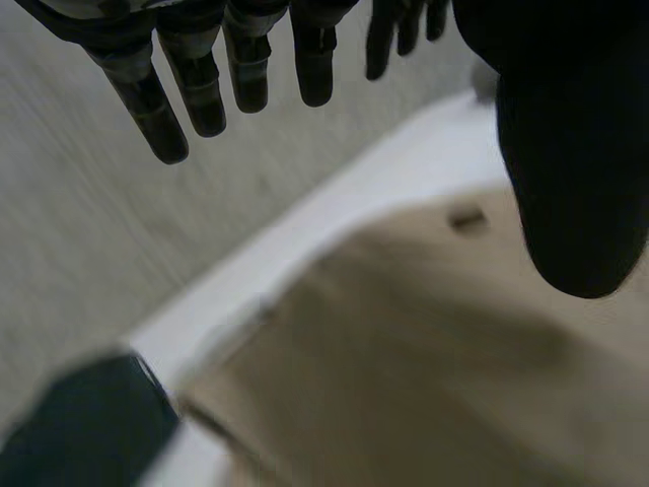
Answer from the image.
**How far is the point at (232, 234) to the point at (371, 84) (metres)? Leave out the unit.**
0.429

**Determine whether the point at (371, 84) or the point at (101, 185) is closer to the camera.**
point at (101, 185)

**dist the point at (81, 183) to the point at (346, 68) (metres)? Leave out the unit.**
0.519

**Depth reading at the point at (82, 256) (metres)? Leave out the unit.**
0.560

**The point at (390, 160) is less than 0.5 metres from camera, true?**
no

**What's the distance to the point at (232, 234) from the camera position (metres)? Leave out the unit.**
0.677

